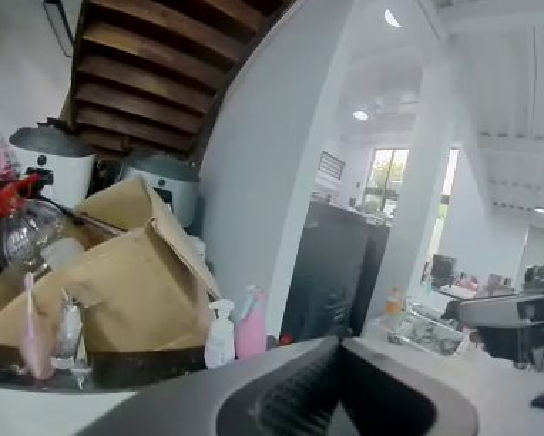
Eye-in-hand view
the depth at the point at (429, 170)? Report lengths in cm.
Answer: I'd say 115.2 cm.
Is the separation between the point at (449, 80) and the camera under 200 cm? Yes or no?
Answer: Yes.
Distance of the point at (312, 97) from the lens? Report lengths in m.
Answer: I'd estimate 0.887 m.
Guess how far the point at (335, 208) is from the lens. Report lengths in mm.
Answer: It's 1085 mm away.
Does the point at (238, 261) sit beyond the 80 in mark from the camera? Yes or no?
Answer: No.
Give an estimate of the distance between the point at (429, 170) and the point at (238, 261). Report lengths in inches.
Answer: The distance is about 52.4 in.
